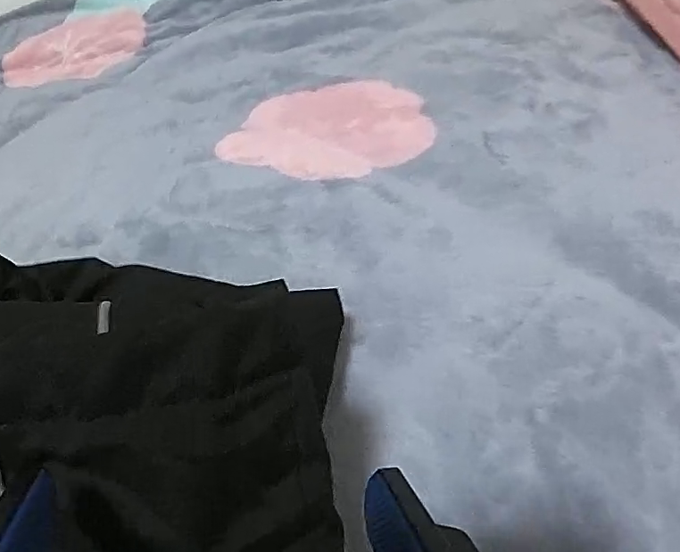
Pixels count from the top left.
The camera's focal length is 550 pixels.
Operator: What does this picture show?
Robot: A black piece of fabric lies on a soft grey blanket with pink patches, with blue-tipped gripper fingers at the bottom edge.
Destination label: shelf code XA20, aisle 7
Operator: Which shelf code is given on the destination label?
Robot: XA20
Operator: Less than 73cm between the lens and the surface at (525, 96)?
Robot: Yes.
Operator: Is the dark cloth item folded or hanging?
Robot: Folded
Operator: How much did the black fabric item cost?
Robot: The photo can't tell me that.
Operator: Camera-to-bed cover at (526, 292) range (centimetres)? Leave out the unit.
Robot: 27.4
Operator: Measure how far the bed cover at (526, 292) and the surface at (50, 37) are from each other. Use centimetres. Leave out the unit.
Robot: 70.9
